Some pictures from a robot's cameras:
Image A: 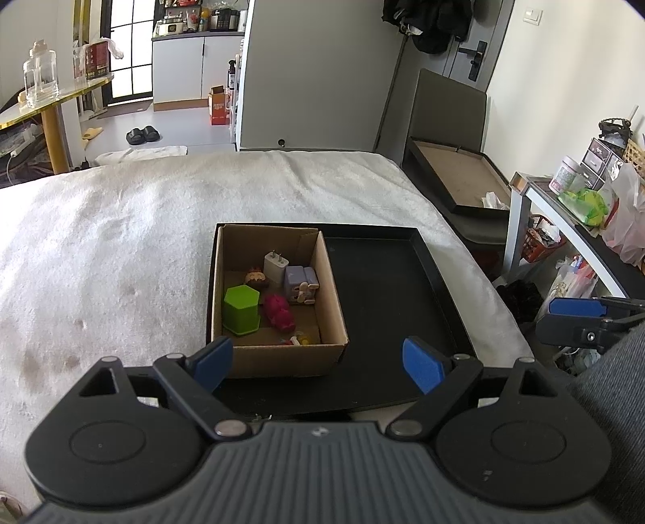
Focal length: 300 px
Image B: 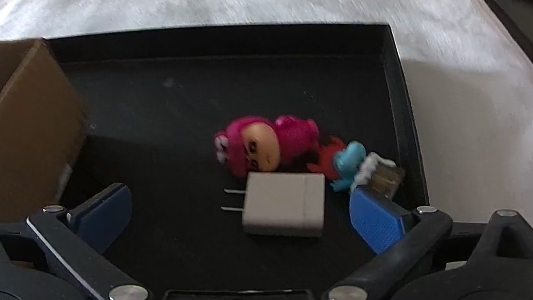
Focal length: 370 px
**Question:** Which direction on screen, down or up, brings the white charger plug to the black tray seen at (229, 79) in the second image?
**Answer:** up

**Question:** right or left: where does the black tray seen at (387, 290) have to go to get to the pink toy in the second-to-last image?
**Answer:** left

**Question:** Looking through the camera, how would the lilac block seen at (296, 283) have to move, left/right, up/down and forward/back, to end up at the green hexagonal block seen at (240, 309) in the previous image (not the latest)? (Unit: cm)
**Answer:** left: 6.6 / down: 3.0 / back: 5.3

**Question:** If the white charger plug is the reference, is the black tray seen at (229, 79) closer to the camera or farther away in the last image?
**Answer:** farther

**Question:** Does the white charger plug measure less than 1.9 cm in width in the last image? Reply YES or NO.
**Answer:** NO.

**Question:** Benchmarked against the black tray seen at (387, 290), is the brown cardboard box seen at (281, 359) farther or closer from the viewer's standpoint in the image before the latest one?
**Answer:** closer

